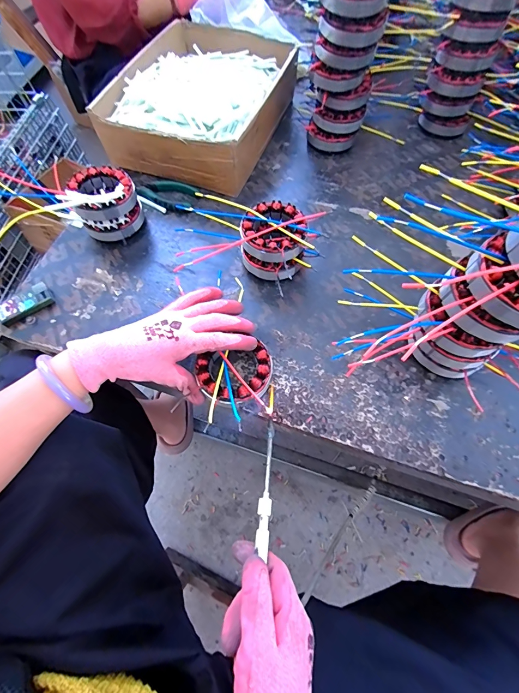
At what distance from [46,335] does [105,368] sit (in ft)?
0.582

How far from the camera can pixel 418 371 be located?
1.293 feet

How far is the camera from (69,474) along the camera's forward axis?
0.333 meters

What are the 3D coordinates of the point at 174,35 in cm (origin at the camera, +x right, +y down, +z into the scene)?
(-15.4, -56.2, 59.3)

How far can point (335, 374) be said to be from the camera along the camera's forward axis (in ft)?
1.294

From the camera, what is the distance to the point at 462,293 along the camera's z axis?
0.949 ft

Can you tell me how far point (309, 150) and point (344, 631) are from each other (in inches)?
27.25

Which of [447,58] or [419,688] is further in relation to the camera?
[447,58]

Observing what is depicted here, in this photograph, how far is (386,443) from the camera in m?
0.355

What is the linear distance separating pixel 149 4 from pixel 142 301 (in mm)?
671

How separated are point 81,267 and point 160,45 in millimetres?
437

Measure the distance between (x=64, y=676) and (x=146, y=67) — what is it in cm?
80.4

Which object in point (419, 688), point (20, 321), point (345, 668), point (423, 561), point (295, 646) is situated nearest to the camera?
point (295, 646)

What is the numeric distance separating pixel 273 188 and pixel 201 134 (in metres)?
0.135

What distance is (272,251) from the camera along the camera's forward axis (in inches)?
15.86

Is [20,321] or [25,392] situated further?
[20,321]

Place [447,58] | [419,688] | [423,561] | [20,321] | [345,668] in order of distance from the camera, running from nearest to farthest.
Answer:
[419,688] → [345,668] → [20,321] → [447,58] → [423,561]

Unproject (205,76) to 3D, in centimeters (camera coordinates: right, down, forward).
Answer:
(-9.2, -45.5, 55.3)

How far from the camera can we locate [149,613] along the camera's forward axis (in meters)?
0.373

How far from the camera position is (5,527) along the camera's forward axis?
0.308 m

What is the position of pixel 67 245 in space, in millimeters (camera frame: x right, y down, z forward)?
(-284, -150, 484)

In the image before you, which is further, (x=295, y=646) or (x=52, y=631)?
(x=52, y=631)

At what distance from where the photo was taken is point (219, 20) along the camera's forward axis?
60.6cm
